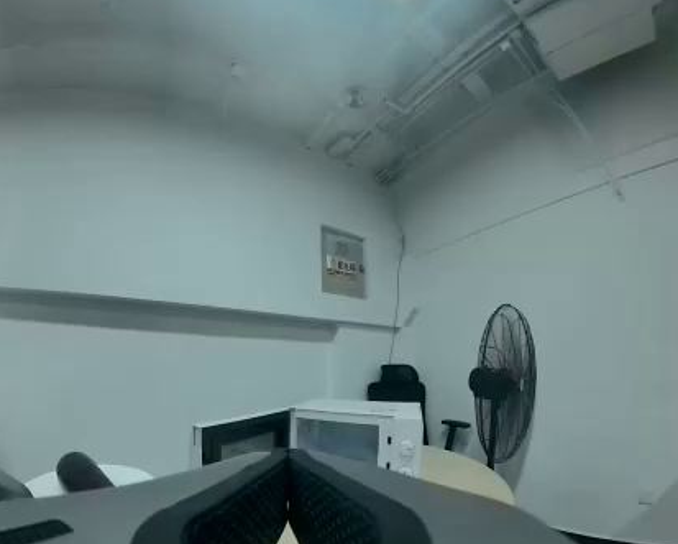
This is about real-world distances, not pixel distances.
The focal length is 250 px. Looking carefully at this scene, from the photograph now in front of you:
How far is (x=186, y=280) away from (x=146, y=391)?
69.0 centimetres

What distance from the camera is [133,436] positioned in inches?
34.20

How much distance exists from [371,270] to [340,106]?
4.339ft

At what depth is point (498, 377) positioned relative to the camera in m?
1.119

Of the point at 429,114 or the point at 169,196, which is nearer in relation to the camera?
the point at 169,196

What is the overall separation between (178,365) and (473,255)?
2223mm

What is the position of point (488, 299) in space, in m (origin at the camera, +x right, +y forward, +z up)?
(1.102, 1.753, -0.164)

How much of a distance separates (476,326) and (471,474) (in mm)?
1237

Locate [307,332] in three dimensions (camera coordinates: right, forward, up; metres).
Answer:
(-0.222, 1.767, -0.441)

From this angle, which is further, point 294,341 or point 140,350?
point 294,341

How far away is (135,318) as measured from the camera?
1.096 m

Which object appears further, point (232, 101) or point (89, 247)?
point (232, 101)

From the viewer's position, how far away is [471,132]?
6.793ft

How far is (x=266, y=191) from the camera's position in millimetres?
1768

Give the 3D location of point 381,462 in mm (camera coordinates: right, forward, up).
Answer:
(149, 599, -544)

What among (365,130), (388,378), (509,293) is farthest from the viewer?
(365,130)

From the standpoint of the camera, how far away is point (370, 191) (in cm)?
252.9

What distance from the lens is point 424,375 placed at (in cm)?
197.7

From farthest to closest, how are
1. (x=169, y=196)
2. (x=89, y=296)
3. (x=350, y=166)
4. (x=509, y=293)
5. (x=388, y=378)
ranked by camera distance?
(x=350, y=166), (x=388, y=378), (x=509, y=293), (x=169, y=196), (x=89, y=296)

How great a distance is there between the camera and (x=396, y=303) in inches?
88.76

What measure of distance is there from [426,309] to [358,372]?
809mm

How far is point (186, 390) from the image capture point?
45.02 inches

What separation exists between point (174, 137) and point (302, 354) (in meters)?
1.803
